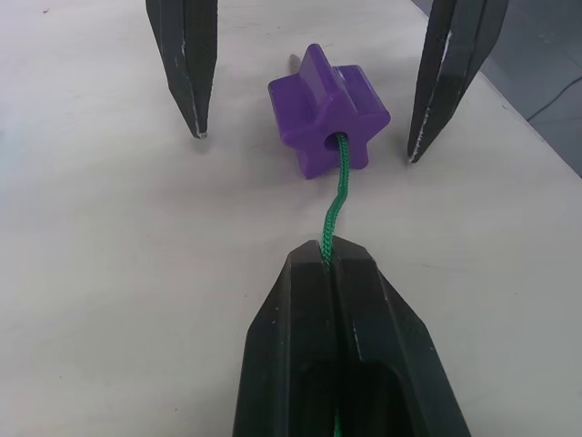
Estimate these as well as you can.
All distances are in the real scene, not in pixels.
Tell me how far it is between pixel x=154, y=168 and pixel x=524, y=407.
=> 12.6 centimeters
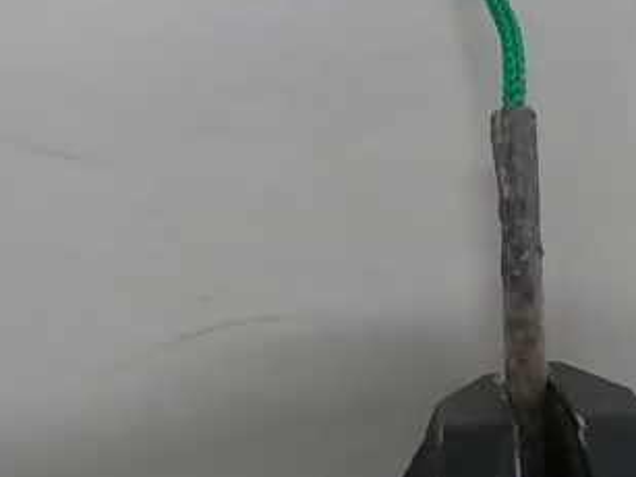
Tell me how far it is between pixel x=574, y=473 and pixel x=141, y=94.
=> 7.0 centimeters
